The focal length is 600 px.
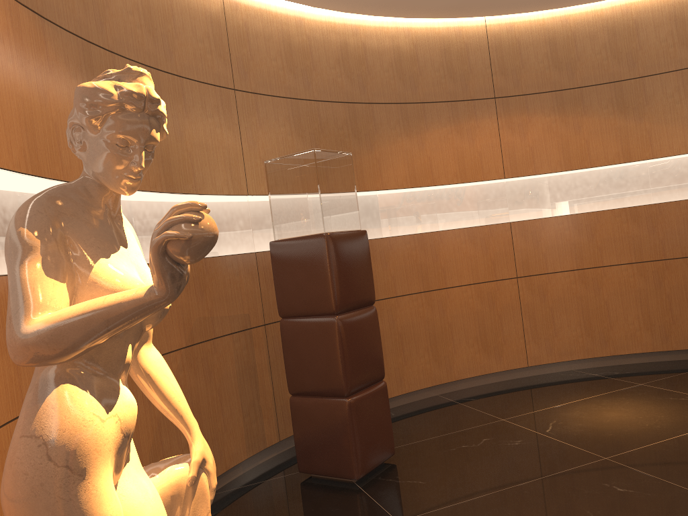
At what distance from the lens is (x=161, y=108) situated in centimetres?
131

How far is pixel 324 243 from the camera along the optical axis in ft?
11.4

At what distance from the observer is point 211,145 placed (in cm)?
393

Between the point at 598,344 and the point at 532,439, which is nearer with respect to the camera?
the point at 532,439

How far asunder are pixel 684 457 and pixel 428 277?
2.44m

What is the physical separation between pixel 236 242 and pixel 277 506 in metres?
1.70

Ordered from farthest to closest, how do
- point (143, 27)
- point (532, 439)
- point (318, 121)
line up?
point (318, 121)
point (532, 439)
point (143, 27)

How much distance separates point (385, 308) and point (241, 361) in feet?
4.96

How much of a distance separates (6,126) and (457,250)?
12.7 ft

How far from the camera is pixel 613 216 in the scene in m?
5.48

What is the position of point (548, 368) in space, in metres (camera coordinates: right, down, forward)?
(1.92, 1.03, 5.58)

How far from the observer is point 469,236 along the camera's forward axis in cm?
540

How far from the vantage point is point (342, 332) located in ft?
11.5

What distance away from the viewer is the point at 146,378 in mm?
1460

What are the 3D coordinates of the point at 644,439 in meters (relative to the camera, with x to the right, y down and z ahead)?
(1.85, 1.11, 3.66)

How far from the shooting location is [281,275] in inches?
144

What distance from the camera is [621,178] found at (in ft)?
17.9

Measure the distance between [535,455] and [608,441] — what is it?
49 centimetres

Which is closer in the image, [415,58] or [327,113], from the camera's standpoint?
[327,113]

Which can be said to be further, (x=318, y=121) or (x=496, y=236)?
(x=496, y=236)

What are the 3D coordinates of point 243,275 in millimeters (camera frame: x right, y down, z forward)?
(-686, 117, 4070)

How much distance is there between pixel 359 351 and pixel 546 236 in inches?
107

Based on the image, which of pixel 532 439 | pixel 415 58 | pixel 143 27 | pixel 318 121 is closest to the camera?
pixel 143 27
